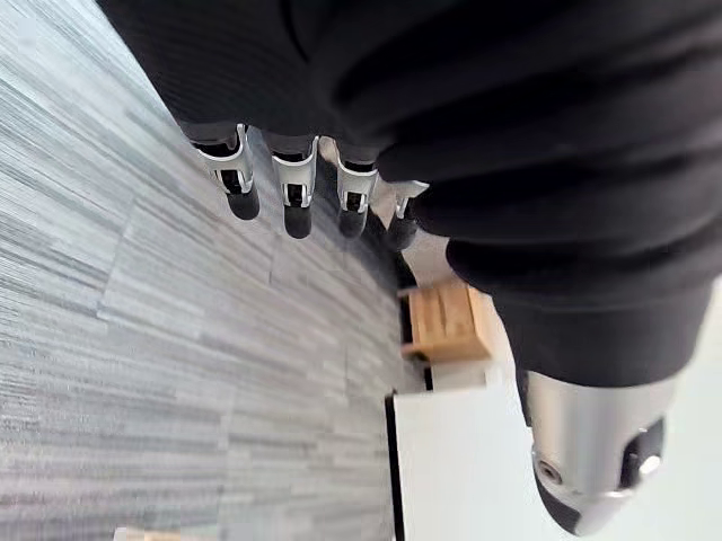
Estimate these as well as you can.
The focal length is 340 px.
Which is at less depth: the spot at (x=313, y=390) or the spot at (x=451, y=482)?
the spot at (x=313, y=390)
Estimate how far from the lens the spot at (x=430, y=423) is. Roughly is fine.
149 cm
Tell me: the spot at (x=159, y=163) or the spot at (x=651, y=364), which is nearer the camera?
the spot at (x=651, y=364)
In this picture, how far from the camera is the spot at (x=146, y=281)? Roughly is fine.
73 cm
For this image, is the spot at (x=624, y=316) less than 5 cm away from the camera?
no
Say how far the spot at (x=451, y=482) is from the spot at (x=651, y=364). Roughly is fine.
151 cm
